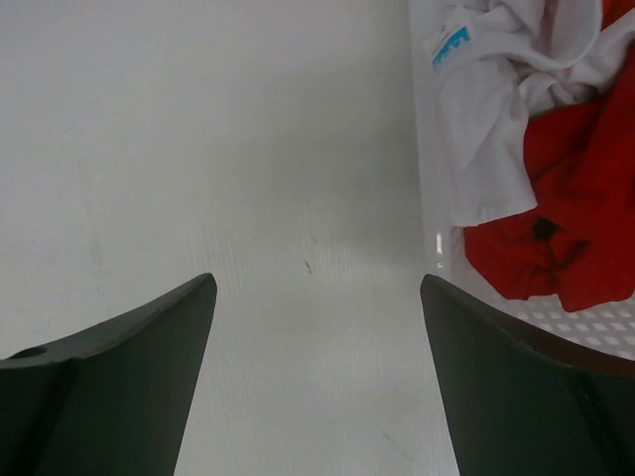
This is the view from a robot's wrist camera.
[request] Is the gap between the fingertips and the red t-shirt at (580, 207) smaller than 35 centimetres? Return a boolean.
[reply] True
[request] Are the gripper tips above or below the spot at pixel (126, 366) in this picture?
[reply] Above
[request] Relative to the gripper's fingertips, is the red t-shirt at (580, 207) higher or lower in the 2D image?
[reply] Higher
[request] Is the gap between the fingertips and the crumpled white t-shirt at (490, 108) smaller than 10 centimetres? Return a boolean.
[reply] False
